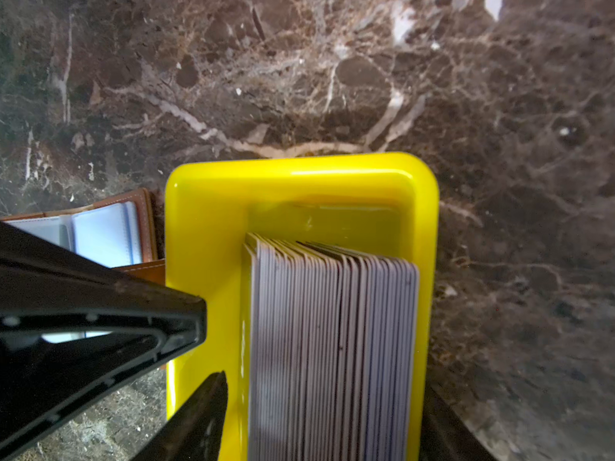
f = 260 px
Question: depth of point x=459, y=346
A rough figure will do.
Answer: Roughly 98 mm

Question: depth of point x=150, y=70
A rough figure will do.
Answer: Roughly 162 mm

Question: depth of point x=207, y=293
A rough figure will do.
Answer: Roughly 112 mm

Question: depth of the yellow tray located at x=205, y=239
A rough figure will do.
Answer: Roughly 109 mm

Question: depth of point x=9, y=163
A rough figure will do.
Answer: Roughly 236 mm

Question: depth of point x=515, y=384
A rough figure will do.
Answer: Roughly 92 mm

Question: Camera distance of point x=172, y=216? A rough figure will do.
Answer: Roughly 99 mm

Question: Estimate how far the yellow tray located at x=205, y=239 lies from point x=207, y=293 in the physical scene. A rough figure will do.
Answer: Roughly 22 mm

